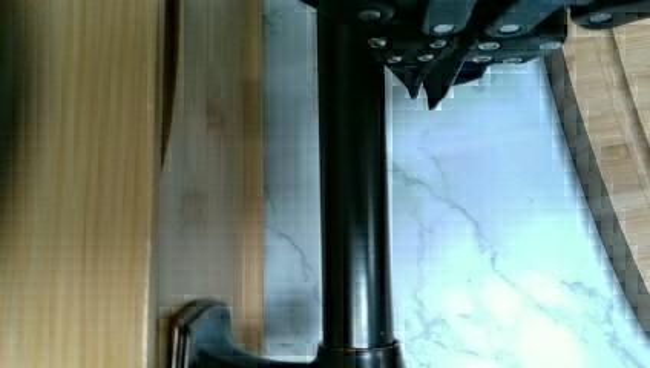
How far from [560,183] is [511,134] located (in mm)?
32

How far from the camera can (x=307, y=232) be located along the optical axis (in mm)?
222

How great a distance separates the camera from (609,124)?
7.91 inches

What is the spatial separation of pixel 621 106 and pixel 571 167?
0.034m

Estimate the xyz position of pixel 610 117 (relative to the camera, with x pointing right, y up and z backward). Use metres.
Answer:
(0.118, 0.026, -0.201)

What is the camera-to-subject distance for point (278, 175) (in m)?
0.226

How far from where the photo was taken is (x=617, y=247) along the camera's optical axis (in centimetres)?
20.5

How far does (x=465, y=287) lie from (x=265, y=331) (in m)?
0.093

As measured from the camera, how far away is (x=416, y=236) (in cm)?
22.0

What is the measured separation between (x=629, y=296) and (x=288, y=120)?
174 mm

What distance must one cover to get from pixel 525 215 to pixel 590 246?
0.105ft

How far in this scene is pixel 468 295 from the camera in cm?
21.6

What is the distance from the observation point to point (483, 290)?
0.708 feet

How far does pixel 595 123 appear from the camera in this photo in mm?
201

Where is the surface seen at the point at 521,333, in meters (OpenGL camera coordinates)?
(0.085, -0.069, -0.212)

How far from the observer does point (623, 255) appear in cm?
20.2

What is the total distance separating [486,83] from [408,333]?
4.85 inches

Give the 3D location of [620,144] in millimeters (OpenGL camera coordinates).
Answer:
(121, 14, -200)
